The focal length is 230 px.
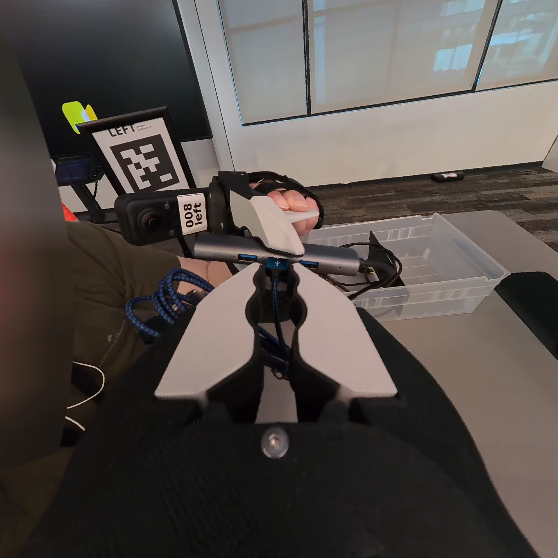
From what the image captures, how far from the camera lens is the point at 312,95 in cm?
231.6

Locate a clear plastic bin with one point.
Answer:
(422, 272)

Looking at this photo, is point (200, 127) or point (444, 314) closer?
point (444, 314)

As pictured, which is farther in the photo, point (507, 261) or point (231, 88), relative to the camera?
point (231, 88)

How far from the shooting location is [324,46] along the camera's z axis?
2.094 m

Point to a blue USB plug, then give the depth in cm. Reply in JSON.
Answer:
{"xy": [277, 262], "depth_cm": 14.8}

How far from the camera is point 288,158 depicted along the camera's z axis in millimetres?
2646

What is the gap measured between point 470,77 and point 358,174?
1211mm

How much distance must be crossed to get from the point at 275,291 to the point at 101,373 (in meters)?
0.314

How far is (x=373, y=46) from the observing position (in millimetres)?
2079

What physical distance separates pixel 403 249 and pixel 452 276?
0.120 meters

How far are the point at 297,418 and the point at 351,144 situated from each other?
2.841 metres

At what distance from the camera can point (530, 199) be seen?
2065 millimetres

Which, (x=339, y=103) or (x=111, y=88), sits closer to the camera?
(x=111, y=88)

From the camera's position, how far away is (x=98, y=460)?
5.1cm

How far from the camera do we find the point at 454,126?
236.5 centimetres

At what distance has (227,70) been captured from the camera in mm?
2191

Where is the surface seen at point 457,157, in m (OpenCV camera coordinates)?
(1.933, -1.322, 2.539)

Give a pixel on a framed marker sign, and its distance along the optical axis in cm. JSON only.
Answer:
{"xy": [142, 159], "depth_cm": 73.6}

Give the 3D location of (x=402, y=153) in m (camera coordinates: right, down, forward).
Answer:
(1.348, -1.370, 2.546)
